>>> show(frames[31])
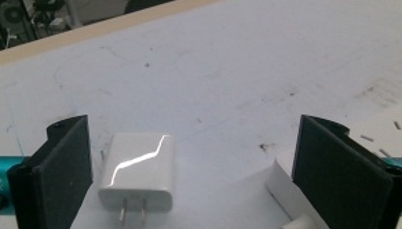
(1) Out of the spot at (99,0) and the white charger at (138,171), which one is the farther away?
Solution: the spot at (99,0)
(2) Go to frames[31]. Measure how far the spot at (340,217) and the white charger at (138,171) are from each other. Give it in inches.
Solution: roughly 5.0 inches
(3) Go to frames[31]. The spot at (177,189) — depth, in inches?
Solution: roughly 8.3 inches
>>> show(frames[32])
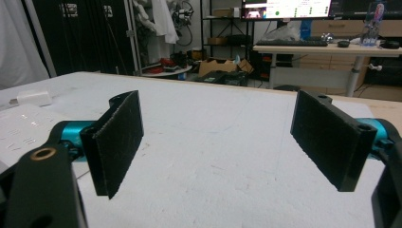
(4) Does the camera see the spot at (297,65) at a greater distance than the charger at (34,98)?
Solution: yes
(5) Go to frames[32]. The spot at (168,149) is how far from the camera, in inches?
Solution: roughly 10.1 inches
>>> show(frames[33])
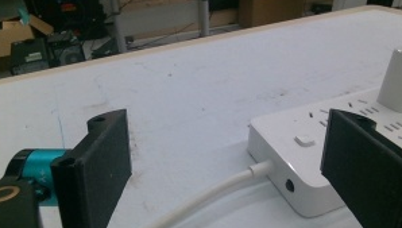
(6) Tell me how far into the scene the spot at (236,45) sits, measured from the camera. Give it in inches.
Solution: roughly 19.1 inches
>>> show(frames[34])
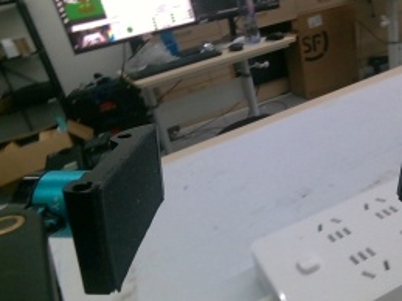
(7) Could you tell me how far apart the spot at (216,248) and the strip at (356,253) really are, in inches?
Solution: roughly 5.0 inches
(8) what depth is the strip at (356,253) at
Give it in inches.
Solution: roughly 8.2 inches
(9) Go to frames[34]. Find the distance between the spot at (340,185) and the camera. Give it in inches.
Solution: roughly 13.0 inches
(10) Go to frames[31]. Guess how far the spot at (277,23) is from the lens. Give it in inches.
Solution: roughly 15.6 inches
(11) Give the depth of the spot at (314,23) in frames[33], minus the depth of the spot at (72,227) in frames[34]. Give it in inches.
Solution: 19.5 inches
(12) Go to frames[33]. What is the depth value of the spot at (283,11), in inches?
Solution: roughly 108.5 inches
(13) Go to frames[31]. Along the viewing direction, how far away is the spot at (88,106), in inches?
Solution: roughly 10.7 inches
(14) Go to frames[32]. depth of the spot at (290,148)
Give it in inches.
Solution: roughly 9.8 inches
